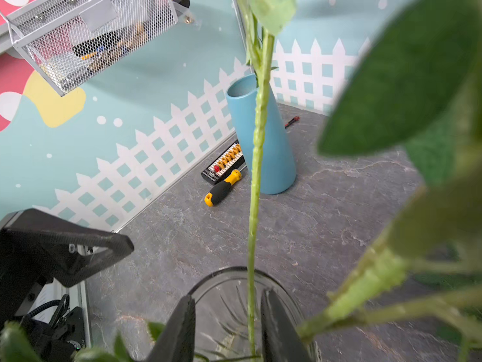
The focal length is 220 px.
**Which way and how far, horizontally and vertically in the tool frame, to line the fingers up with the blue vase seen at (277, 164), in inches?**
Right: 4.0 inches / down: 2.4 inches.

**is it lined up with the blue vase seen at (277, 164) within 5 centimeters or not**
No.

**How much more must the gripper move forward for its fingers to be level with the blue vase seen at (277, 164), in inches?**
13.1 inches.

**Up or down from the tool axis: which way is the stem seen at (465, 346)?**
Down.

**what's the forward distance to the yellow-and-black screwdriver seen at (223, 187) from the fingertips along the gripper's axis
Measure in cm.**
39.5 centimeters.

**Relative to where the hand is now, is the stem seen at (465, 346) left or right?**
Right.

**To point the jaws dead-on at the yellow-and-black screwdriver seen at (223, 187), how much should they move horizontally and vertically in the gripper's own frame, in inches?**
Left: 0.2 inches / down: 5.4 inches.

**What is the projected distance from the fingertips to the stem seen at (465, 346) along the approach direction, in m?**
0.079 meters.

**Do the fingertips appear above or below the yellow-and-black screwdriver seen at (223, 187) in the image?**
Below.

